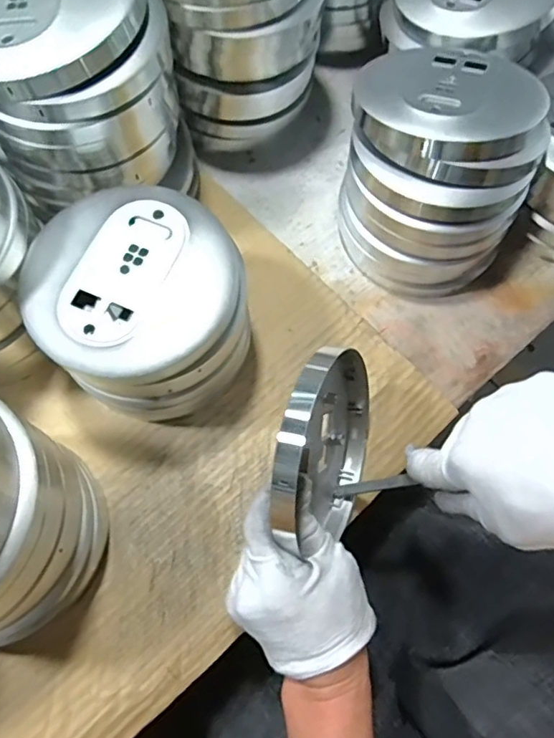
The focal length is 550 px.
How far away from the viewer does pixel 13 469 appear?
0.292m

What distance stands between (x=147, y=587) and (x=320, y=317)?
0.794ft

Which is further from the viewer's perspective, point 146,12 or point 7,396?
point 7,396

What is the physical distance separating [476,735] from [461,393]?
0.761ft

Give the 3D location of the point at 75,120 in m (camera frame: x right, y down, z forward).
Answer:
(-0.132, -0.163, 0.361)

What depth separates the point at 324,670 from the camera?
31.8cm

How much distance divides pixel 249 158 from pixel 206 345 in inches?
9.68

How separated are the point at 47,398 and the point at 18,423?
12.5 cm

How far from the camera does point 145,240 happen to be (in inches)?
13.84

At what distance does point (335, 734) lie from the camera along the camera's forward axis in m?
0.309

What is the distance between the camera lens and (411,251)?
436 mm

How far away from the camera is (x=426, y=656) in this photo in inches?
16.81

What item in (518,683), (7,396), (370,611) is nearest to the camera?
(370,611)

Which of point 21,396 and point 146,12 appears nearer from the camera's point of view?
point 146,12

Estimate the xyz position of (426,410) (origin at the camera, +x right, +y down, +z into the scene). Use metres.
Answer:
(0.118, 0.033, 0.438)

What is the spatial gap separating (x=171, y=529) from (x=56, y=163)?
0.273 metres

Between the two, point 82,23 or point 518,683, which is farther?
point 518,683

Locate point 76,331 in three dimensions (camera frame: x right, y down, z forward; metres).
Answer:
(-0.120, -0.022, 0.330)

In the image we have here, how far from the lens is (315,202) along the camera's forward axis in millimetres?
497

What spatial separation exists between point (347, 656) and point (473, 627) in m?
0.153

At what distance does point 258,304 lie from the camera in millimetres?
457

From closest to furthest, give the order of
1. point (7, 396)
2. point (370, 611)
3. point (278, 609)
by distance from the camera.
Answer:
point (278, 609)
point (370, 611)
point (7, 396)

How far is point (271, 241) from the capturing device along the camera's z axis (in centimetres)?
47.9
